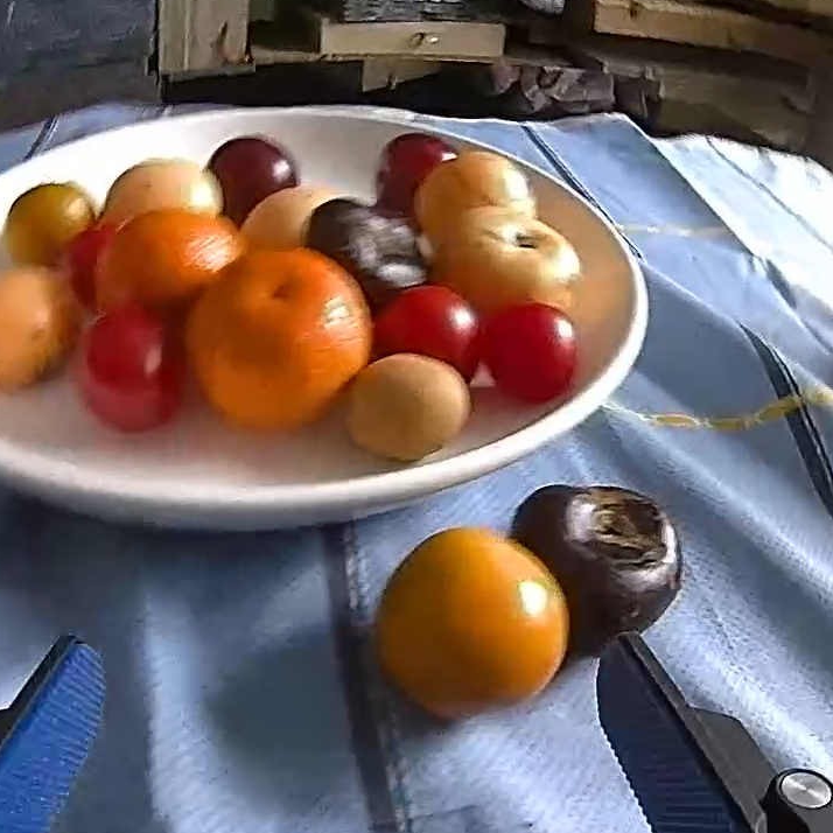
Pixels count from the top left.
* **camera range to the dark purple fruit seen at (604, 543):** 15.6 centimetres
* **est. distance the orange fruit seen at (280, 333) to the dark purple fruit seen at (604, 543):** 9.1 centimetres
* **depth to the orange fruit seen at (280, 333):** 16.9 centimetres
